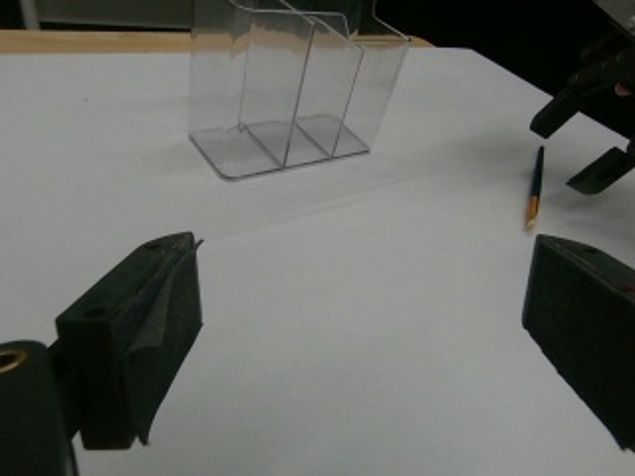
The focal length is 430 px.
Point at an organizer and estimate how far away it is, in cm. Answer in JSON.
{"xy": [296, 60], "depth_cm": 23.2}
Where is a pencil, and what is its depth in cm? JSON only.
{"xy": [540, 153], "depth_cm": 40.1}
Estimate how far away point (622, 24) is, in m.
0.268
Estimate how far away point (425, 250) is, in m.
0.260
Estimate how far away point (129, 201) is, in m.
0.230
